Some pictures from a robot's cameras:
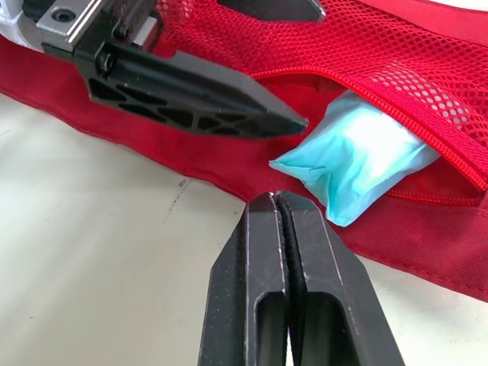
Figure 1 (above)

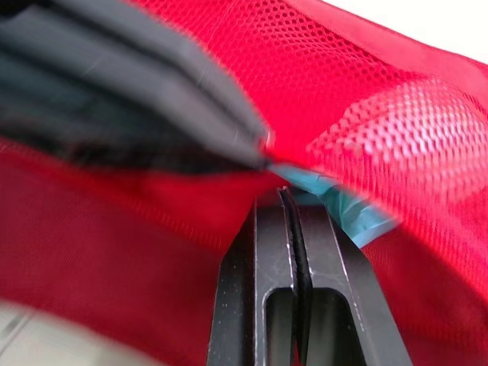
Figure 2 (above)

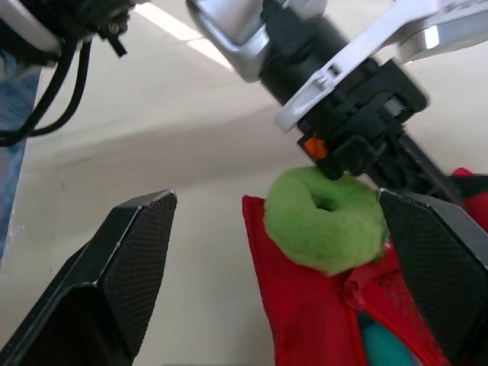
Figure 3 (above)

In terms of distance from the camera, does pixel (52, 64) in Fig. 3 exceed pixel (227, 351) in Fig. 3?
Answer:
Yes.
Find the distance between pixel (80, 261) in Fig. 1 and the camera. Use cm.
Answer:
12.3 cm.
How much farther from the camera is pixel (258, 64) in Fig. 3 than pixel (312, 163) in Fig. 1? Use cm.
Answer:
3.0 cm.
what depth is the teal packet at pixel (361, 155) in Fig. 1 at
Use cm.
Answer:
11.5 cm.
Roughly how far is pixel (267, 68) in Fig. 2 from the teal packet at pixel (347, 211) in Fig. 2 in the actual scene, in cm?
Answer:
7.3 cm.
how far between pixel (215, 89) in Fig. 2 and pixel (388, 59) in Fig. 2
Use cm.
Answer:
10.8 cm.
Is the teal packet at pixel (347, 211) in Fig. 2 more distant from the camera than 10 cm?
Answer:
No.
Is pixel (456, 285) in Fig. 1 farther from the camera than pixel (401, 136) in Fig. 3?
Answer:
No.
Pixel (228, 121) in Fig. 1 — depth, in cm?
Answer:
11.6 cm.
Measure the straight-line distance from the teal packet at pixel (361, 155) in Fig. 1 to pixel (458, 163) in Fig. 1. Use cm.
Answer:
4.0 cm.
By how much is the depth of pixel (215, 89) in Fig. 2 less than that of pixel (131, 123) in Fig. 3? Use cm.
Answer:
18.2 cm.
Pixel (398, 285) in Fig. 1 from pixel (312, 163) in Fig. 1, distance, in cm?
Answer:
5.7 cm.
